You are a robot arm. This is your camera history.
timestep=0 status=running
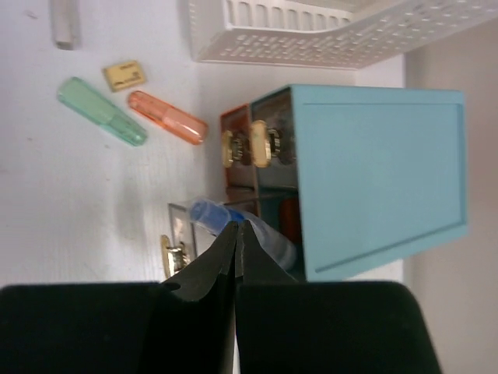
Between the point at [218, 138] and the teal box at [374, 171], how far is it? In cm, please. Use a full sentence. In the real scene, the teal box at [374, 171] and the point at [218, 138] are separated by 17.6 cm, point to point.
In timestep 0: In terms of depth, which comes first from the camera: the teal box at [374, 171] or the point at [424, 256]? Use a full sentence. Between the teal box at [374, 171] and the point at [424, 256], the one more in the foreground is the teal box at [374, 171].
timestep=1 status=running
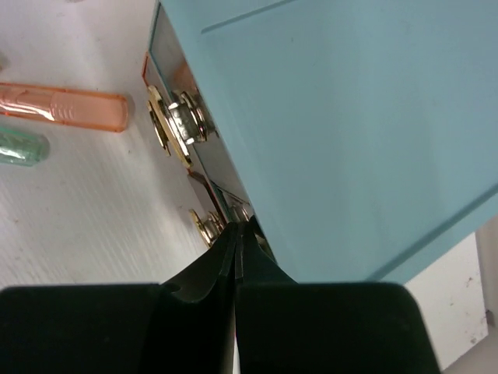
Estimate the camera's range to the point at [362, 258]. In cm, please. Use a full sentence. The point at [362, 258] has a depth from the camera of 15.1 cm.
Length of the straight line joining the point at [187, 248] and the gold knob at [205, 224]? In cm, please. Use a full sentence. The gold knob at [205, 224] lies at a distance from the point at [187, 248] of about 5.3 cm.
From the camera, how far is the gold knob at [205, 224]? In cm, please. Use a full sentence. The gold knob at [205, 224] has a depth from the camera of 22.6 cm.
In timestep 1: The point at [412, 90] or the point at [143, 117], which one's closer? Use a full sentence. Weighing the point at [143, 117] against the point at [412, 90] for camera distance, the nearer is the point at [412, 90].
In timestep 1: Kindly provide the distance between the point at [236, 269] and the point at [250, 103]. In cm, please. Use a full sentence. A string stretched from the point at [236, 269] to the point at [250, 103] would measure 6.2 cm.
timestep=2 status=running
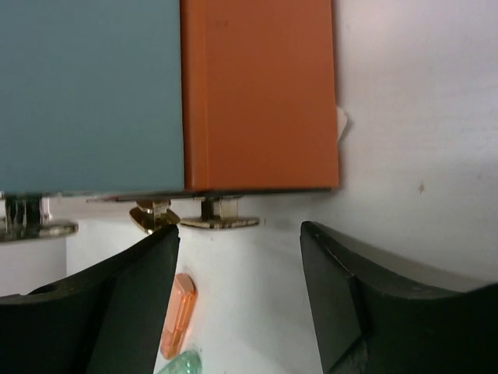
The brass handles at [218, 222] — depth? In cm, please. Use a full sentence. From the viewpoint of this photo, the brass handles at [218, 222] are 14.5 cm away.
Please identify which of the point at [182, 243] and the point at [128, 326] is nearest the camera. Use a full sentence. Comparing how far the point at [182, 243] and the point at [128, 326] are from the camera, the nearer is the point at [128, 326].
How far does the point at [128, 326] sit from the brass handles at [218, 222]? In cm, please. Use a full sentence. Measured point to point, the brass handles at [218, 222] and the point at [128, 326] are 6.5 cm apart.
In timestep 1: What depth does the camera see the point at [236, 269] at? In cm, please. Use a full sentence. Judging by eye, the point at [236, 269] is 9.0 cm from the camera.
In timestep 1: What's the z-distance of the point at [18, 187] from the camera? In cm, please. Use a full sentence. Relative to the camera, the point at [18, 187] sits at a depth of 21.5 cm.
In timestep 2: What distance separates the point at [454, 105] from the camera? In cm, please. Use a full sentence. The scene depth at the point at [454, 105] is 10.1 cm.
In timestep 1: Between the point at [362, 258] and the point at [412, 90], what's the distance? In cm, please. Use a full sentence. A string stretched from the point at [362, 258] to the point at [412, 90] would measure 8.5 cm.
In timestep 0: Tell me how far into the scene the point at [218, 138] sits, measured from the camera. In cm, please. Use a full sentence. Relative to the camera, the point at [218, 138] sits at a depth of 36.0 cm.
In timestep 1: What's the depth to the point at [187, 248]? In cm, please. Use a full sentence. The estimated depth of the point at [187, 248] from the camera is 26.8 cm.
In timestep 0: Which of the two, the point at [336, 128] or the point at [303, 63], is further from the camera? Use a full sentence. Between the point at [336, 128] and the point at [303, 63], the greater distance from the camera belongs to the point at [303, 63].
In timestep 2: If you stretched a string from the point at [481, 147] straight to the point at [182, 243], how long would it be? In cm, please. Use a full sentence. From the point at [481, 147] to the point at [182, 243] it is 21.6 cm.
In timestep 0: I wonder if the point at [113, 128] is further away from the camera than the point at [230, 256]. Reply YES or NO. YES.
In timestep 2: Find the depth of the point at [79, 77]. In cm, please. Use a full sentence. The distance between the lens and the point at [79, 77] is 7.5 cm.
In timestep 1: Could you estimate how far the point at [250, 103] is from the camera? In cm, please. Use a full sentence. The point at [250, 103] lies at roughly 11.6 cm from the camera.
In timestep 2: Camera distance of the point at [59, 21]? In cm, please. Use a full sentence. The point at [59, 21] sits 7.2 cm from the camera.
